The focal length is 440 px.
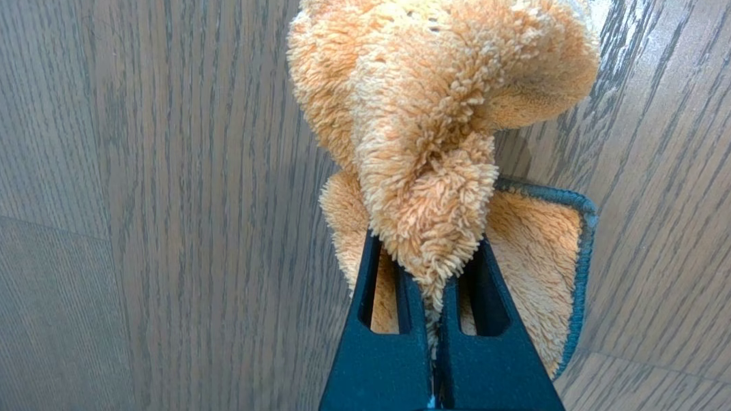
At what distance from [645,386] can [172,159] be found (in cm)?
27.9

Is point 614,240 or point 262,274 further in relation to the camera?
point 262,274

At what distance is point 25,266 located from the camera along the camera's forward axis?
0.988 ft

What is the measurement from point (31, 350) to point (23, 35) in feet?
0.76

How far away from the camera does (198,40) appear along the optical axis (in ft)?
0.69

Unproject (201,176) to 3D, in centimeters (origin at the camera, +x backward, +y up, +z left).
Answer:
(-24.0, 1.6, 8.8)

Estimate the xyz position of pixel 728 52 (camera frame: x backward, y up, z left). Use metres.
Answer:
(-0.161, 0.059, -0.139)

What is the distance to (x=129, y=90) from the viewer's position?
231mm

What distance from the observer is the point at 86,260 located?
0.937ft

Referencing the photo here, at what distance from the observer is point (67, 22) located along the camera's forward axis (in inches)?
8.83

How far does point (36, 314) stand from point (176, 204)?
162 mm

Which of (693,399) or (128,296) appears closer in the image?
(693,399)

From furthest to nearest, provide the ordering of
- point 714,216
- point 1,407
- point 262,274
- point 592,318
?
point 1,407 → point 262,274 → point 592,318 → point 714,216

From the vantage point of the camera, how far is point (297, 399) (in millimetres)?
286

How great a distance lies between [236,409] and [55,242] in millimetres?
160

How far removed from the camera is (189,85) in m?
0.22

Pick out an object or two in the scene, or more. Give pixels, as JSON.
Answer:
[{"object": "cloth", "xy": [439, 101]}]

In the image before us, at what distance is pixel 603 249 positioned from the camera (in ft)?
0.66
